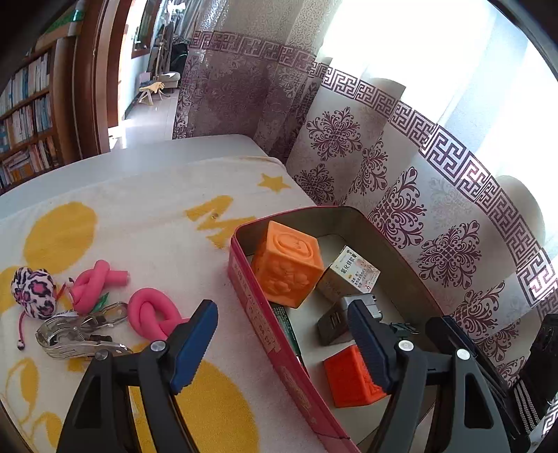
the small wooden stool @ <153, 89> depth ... 197.9 cm
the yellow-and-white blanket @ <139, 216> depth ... 23.7 cm
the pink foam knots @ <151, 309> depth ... 15.7 cm
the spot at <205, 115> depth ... 39.9 cm
